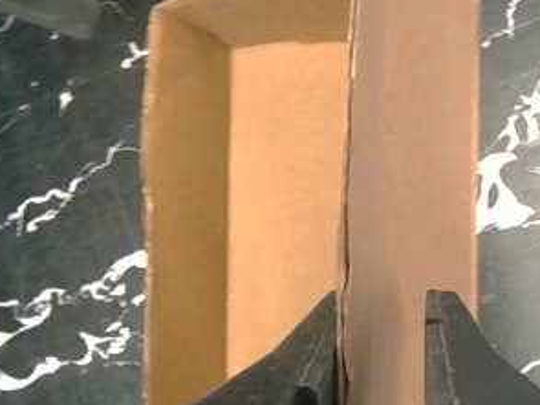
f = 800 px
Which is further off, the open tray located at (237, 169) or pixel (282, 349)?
The open tray located at (237, 169).

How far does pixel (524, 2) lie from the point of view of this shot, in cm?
About 28.2 centimeters.

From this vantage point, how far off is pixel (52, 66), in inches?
About 13.2 inches.

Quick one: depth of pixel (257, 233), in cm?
About 30.5 centimeters.

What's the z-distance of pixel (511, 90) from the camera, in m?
About 0.283 meters.

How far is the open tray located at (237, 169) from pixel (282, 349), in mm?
About 202 millimeters.

